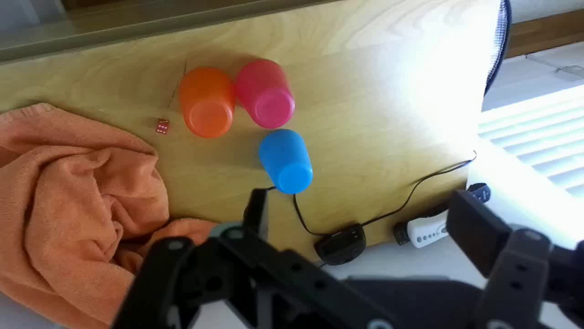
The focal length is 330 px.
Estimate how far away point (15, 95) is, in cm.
41.0
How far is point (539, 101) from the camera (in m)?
1.122
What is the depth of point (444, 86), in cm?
54.2
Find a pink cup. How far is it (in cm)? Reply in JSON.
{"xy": [266, 95], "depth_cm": 39.0}
